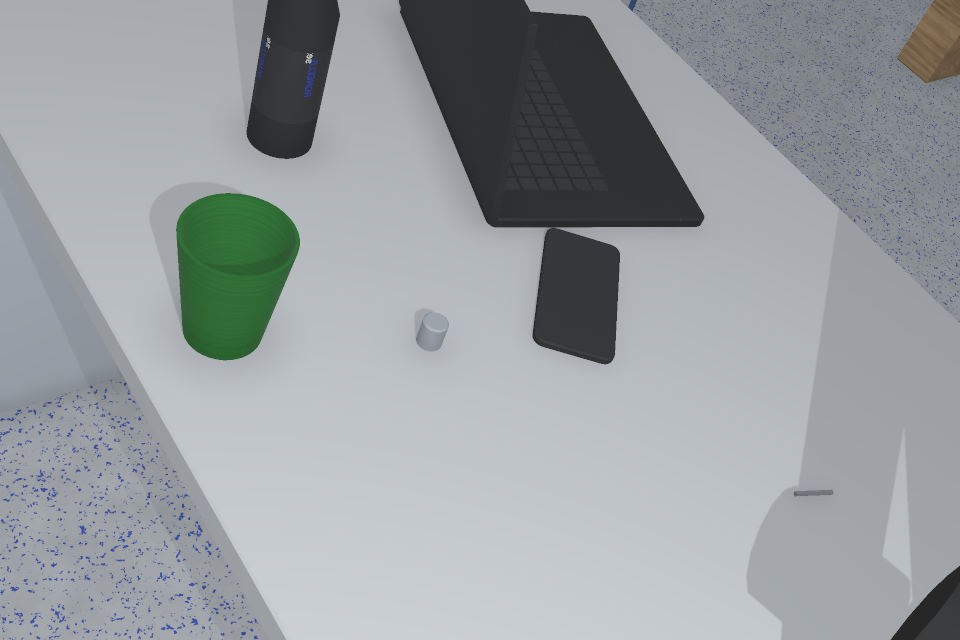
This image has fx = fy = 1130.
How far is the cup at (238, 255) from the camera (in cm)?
83.7
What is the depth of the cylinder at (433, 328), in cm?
92.2
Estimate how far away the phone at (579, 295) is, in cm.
101.7
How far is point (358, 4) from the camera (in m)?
1.218
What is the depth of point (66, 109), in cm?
98.1
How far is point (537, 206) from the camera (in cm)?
105.1
